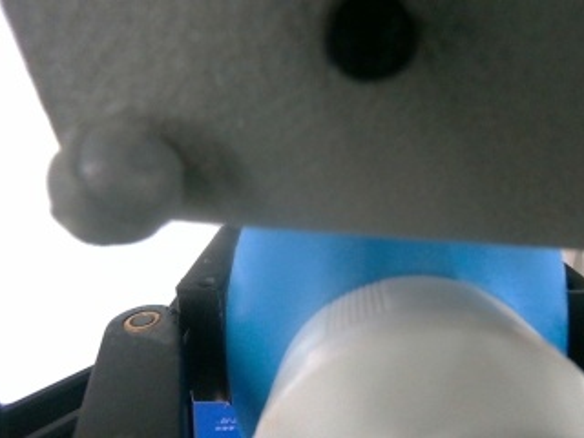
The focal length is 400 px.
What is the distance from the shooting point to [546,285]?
0.075 m

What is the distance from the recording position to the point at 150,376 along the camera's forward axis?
0.068 metres

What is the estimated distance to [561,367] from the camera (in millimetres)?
52

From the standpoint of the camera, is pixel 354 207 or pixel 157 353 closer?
pixel 354 207

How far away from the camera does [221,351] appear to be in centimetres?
8.6

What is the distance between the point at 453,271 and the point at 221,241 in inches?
2.34

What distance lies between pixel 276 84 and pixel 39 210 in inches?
13.21

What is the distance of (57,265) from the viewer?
32.4cm

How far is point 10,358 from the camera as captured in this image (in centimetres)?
33.5

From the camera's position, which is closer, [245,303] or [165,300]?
[245,303]

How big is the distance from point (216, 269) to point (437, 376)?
0.057 m

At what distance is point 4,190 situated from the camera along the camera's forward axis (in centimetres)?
31.8

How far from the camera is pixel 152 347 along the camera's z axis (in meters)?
0.075

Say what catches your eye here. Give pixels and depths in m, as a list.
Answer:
- white cap [435, 364]: 0.052 m

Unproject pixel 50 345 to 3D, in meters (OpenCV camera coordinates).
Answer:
(-0.191, 0.101, 0.332)

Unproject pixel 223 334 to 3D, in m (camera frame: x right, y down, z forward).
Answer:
(-0.014, 0.025, 0.086)

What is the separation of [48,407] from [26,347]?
0.311 m

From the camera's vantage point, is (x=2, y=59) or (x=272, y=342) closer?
(x=272, y=342)
